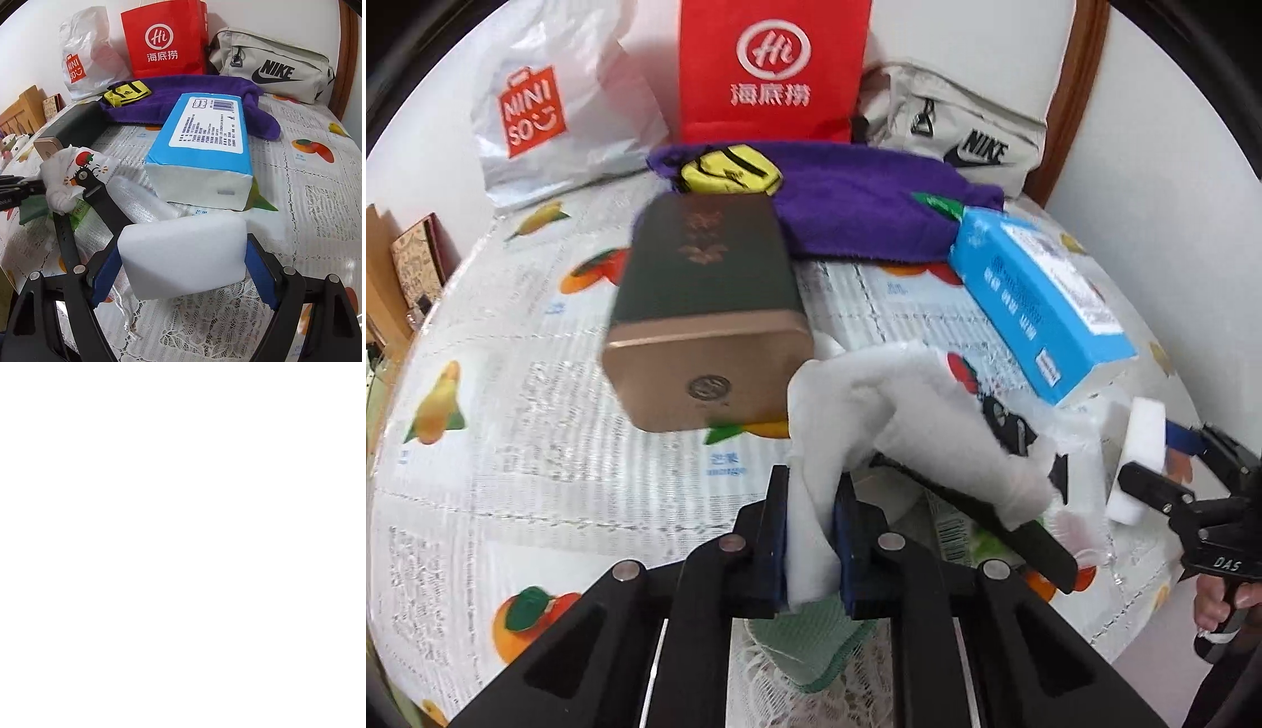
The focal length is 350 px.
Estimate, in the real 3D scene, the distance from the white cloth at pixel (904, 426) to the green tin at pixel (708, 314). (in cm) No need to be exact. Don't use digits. Eight centimetres.
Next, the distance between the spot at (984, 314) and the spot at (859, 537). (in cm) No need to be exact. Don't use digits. Twenty-three centimetres.
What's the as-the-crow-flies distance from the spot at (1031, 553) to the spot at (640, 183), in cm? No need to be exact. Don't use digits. Forty-six centimetres.
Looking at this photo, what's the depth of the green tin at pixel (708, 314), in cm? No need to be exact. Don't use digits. Twelve centimetres.
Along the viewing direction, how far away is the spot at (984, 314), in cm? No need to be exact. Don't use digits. Twenty-four centimetres.
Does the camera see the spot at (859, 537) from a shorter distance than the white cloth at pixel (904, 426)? Yes.
